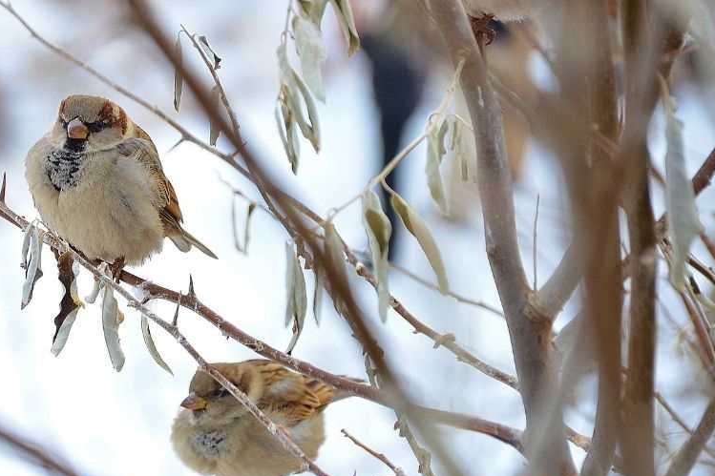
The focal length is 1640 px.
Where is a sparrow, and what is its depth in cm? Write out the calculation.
Pixel: (105, 186)
Edge pixels: (56, 117), (157, 252)
Size in the image = sqrt((157 - 56)**2 + (252 - 117)**2) = 169 px
Actual size ~ 11.2 cm
Distance = focal length * actual size / size in the image = 1640 * 11.2 / 169 = 108.7 cm
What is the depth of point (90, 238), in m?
1.079
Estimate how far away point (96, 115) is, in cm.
110.9
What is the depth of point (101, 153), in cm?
110.7
